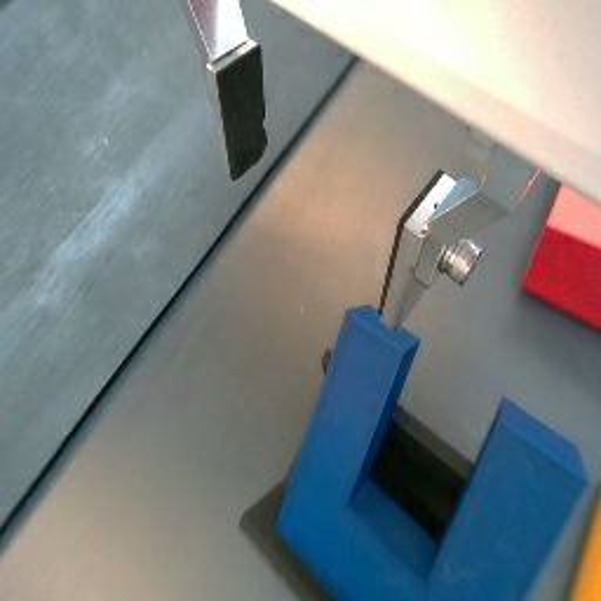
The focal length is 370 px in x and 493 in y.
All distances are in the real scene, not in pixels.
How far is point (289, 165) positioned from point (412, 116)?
4.79 inches

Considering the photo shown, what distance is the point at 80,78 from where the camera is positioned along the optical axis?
28.7cm

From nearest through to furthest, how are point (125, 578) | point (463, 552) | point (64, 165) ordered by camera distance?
point (463, 552) < point (125, 578) < point (64, 165)

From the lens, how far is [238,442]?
0.251 m

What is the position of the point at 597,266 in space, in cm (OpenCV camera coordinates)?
(17.4, -1.4, 20.8)

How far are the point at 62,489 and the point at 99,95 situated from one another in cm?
22.9

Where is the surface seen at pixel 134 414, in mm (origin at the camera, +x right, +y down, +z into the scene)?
(-120, 65, 275)

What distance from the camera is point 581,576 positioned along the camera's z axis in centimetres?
18.5

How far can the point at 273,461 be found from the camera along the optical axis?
242 mm

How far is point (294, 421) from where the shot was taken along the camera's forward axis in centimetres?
25.0

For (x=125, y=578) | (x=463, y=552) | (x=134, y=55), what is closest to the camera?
(x=463, y=552)

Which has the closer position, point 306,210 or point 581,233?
point 581,233

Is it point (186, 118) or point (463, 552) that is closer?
point (463, 552)

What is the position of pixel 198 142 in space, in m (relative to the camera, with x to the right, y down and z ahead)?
(-0.084, -0.104, 0.321)

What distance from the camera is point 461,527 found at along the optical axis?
14.6cm

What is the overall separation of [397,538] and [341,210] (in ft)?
0.674

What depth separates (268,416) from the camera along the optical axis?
0.835 feet

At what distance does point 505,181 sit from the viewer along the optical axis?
84 mm

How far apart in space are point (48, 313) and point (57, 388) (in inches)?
1.67

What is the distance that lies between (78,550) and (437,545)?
8.89 inches

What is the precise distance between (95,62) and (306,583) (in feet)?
1.049

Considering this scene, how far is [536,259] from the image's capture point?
9.13 inches

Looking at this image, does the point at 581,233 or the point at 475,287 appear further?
the point at 475,287
